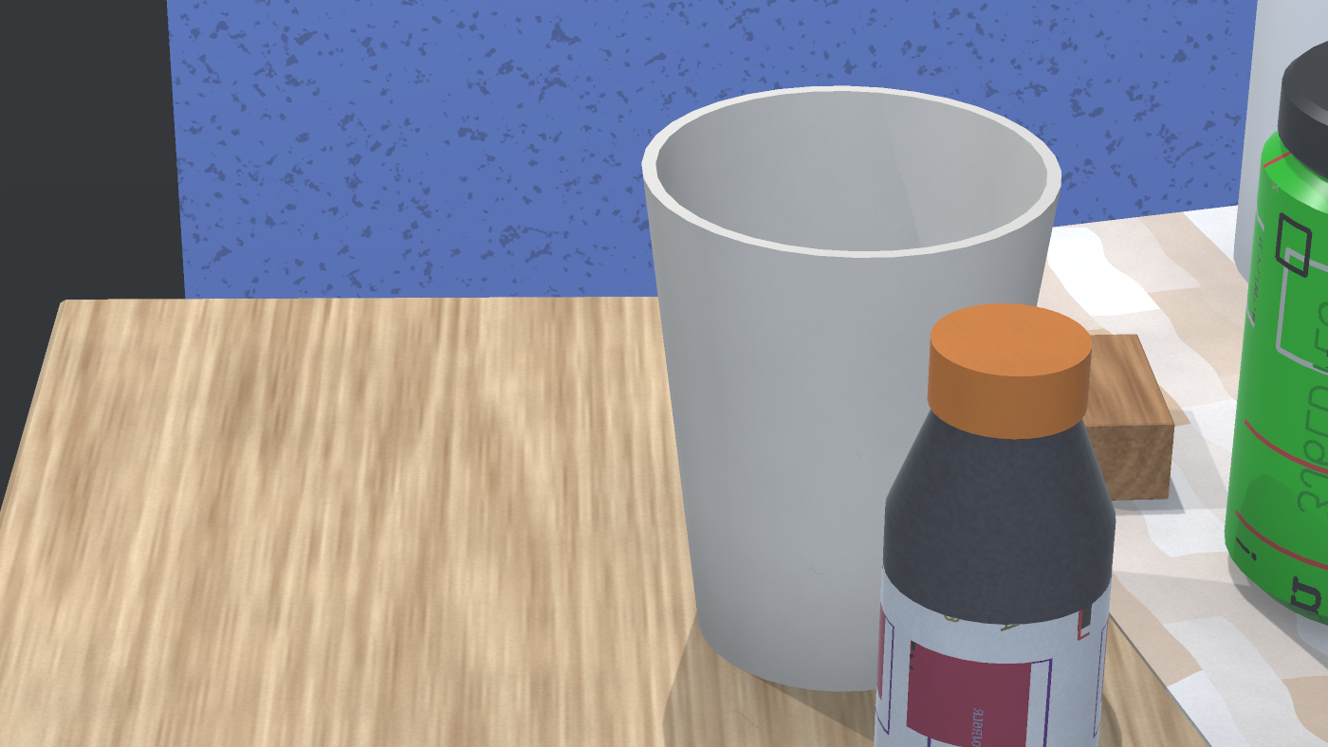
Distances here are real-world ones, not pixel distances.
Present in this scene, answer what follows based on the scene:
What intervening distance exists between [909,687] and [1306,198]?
0.154m

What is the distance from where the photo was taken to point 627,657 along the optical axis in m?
0.758

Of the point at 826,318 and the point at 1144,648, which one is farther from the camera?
the point at 1144,648

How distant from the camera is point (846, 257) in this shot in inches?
26.89

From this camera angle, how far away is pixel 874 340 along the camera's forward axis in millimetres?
694

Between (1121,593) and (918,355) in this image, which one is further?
(1121,593)

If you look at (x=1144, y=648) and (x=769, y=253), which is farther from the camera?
(x=1144, y=648)

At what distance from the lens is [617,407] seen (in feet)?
2.830

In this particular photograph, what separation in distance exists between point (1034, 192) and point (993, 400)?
0.119 metres

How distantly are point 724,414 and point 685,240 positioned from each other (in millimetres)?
40

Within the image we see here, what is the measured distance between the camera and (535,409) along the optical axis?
2.826ft

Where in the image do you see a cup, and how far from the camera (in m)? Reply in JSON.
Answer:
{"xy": [820, 338], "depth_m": 0.695}

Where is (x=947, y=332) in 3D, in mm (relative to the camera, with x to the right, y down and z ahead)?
(53, -8, 635)

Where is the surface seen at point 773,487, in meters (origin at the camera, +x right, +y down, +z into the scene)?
(0.023, 0.024, 0.720)

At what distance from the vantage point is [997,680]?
25.27 inches

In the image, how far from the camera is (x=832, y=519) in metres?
0.720

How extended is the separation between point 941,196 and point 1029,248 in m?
0.059

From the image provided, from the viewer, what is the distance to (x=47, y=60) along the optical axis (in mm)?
3020
